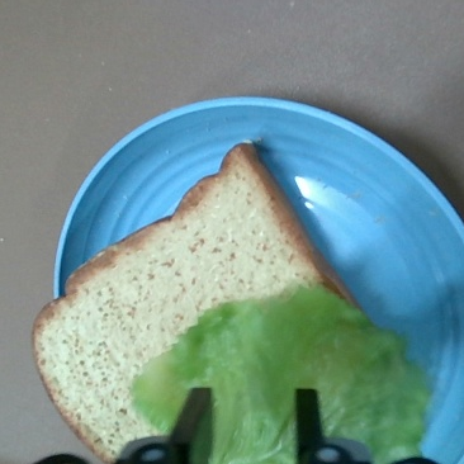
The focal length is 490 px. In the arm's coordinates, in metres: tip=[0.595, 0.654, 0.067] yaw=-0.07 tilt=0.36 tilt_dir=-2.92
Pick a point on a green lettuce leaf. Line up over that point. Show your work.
Green lettuce leaf: pixel (256, 351)
Going straight down, the gripper lands at: (256, 416)
Error right in the picture ~ -0.006 m
Error up in the picture ~ 0.016 m
Picture right, in the arm's axes = (cos(yaw), sin(yaw)) = (cos(-0.07), sin(-0.07)) = (0.998, -0.070)
Picture up, in the arm's axes = (-sin(yaw), cos(yaw)) = (0.070, 0.998)
Move = error right * picture right + error up * picture up = -0.006 * (0.998, -0.070) + 0.016 * (0.070, 0.998) = (-0.005, 0.016) m
Target = tip + move = (0.595, 0.654) + (-0.005, 0.016) = (0.590, 0.670) m
Distance to move = sqrt((-0.005)**2 + 0.016**2) = 0.017 m
Lined up to begin with (within 0.02 m)? 0.017 < 0.02, so yes
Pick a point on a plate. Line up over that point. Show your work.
Plate: pixel (380, 222)
Going straight down, the gripper lands at: (256, 416)
Error right in the picture ~ 0.030 m
Error up in the picture ~ 0.057 m
Picture right, in the arm's axes = (cos(yaw), sin(yaw)) = (cos(-0.07), sin(-0.07)) = (0.998, -0.070)
Picture up, in the arm's axes = (-sin(yaw), cos(yaw)) = (0.070, 0.998)
Move = error right * picture right + error up * picture up = 0.030 * (0.998, -0.070) + 0.057 * (0.070, 0.998) = (0.034, 0.055) m
Target = tip + move = (0.595, 0.654) + (0.034, 0.055) = (0.629, 0.709) m
Distance to move = sqrt(0.034**2 + 0.055**2) = 0.065 m
Lined up to begin with (within 0.02 m)? 0.065 >= 0.02, so no
